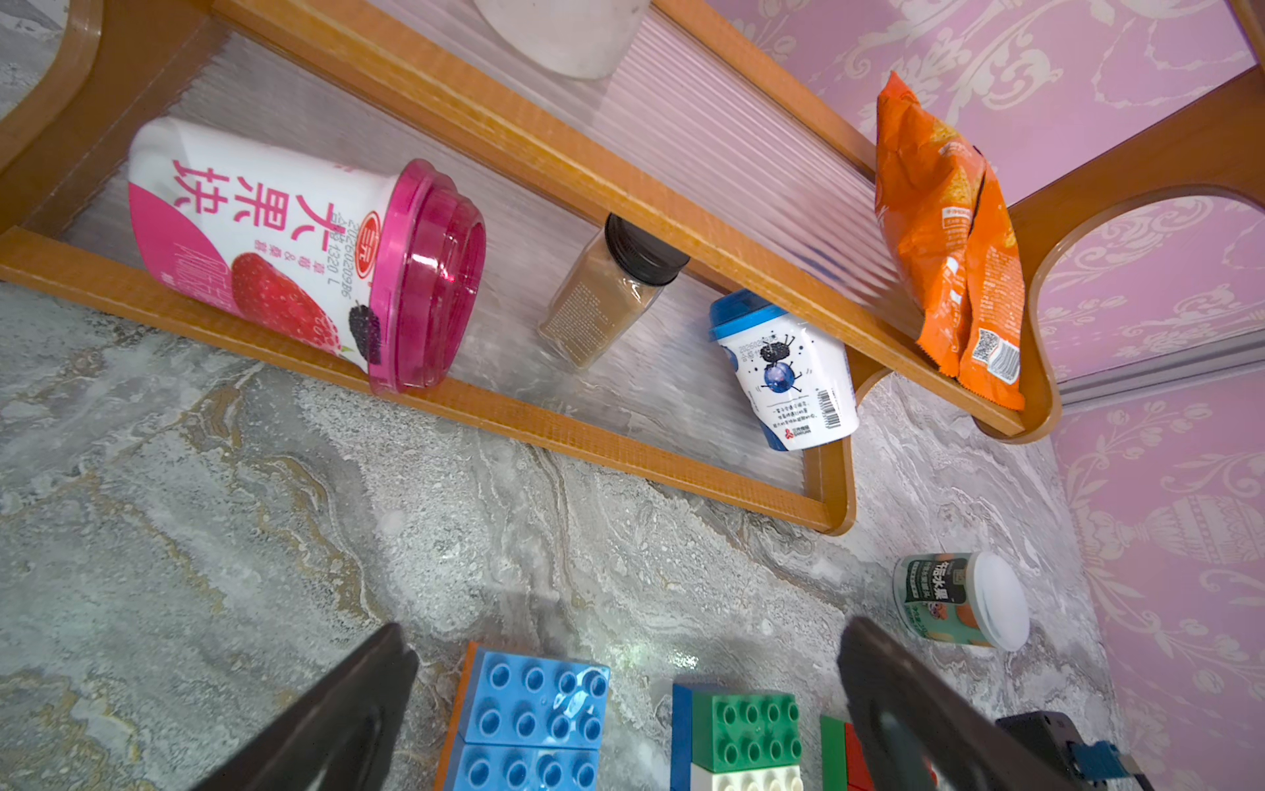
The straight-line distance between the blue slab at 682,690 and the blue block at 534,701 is 4.2 inches.
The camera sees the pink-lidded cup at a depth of 6.6 inches.
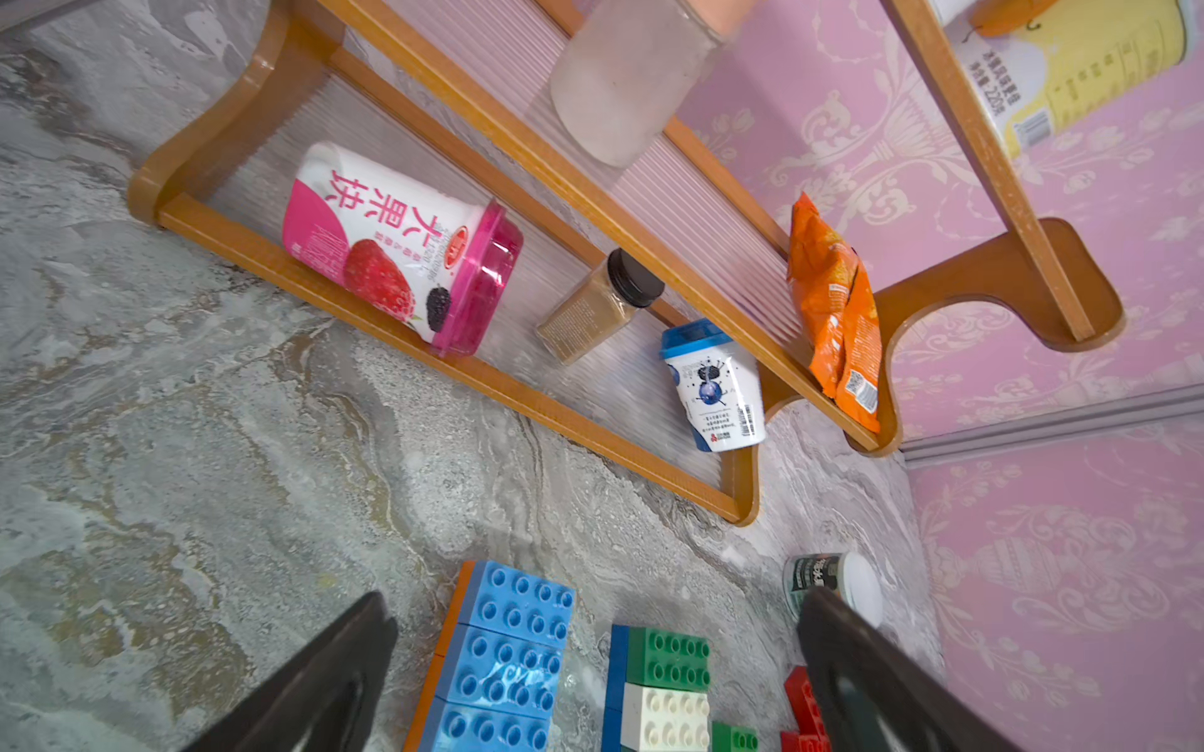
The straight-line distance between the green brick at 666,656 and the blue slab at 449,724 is 6.1 inches.
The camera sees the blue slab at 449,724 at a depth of 8.0 inches.
